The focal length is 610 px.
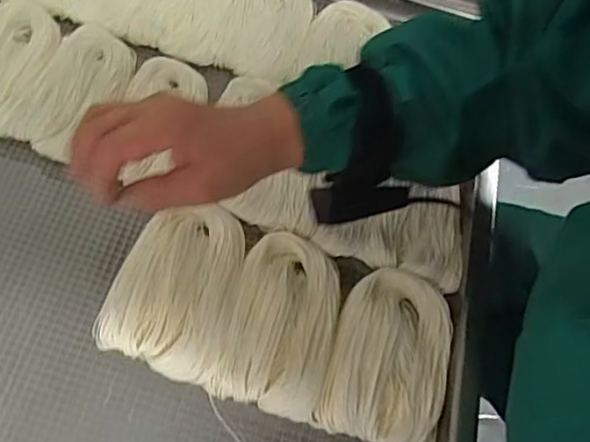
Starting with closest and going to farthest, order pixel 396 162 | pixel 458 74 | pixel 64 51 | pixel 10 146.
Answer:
pixel 458 74
pixel 396 162
pixel 10 146
pixel 64 51

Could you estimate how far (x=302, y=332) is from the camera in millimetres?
470

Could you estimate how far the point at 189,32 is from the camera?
1.934ft

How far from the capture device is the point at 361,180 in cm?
45.3

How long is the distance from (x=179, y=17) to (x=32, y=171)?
0.219 meters

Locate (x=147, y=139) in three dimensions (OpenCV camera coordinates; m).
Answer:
(-0.090, -0.050, 0.363)

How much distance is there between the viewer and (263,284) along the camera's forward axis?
0.482 m

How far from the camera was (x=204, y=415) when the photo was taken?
43.0 cm

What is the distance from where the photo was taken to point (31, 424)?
40.3 centimetres

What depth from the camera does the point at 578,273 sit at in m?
0.366

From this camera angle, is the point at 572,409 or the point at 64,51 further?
the point at 64,51

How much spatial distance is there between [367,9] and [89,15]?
0.289 m

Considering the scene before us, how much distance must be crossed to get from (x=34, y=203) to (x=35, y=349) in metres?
0.126

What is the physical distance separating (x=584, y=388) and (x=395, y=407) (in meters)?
0.142

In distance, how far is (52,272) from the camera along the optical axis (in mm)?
460

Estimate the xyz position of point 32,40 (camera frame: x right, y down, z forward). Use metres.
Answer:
(-0.248, -0.171, 0.547)

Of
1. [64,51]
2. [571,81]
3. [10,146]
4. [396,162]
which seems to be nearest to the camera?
[571,81]

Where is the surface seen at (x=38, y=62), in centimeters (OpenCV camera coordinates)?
(-23.9, -14.7, 53.8)

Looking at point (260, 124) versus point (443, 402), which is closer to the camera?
point (260, 124)

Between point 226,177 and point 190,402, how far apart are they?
0.165 meters

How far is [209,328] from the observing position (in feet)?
1.491

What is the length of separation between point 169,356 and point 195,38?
0.318 meters
